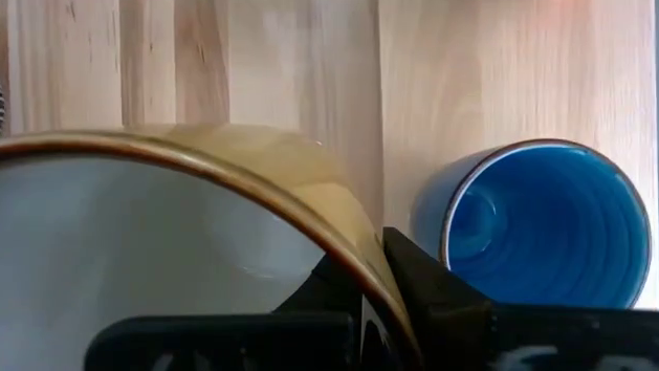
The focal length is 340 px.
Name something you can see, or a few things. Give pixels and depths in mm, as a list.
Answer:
- cream mug (154, 238): 140 mm

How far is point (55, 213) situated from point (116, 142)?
6.7 cm

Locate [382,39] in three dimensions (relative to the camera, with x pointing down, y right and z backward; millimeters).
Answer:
(-103, 38, -239)

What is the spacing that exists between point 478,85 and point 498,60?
0.023 m

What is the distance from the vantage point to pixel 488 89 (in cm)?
23.8

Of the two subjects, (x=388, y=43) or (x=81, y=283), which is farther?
(x=388, y=43)

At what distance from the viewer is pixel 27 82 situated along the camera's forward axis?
0.279 metres

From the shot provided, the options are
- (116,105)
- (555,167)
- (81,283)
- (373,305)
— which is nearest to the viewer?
(373,305)

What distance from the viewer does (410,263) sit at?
0.261 feet

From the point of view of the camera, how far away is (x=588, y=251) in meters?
0.151

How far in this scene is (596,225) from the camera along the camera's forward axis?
0.148m

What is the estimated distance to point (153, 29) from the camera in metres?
0.280

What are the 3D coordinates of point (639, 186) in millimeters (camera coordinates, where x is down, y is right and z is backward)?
(0, 225, -238)

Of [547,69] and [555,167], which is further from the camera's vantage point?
[547,69]

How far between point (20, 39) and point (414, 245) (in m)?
0.357

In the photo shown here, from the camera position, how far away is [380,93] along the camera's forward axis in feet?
0.790

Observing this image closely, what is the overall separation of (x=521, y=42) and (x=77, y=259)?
0.286 m

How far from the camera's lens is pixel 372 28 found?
282 millimetres
